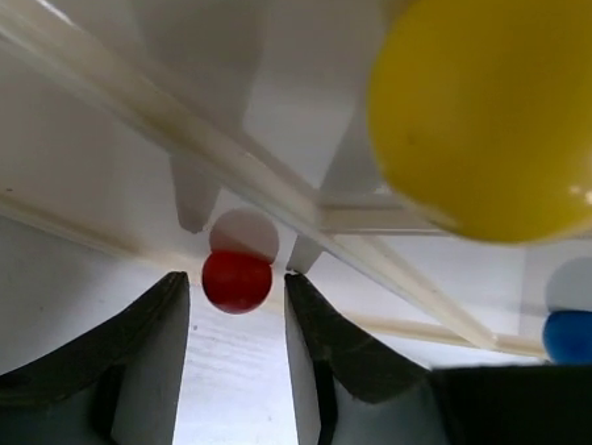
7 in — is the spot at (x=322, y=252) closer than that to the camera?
yes
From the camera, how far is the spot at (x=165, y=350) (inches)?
4.5 in
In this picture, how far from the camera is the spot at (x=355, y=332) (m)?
0.097 m
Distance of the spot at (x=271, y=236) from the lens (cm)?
11.2 cm
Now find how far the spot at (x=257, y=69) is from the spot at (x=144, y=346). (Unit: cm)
6.0 cm
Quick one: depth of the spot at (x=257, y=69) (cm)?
5.3 cm
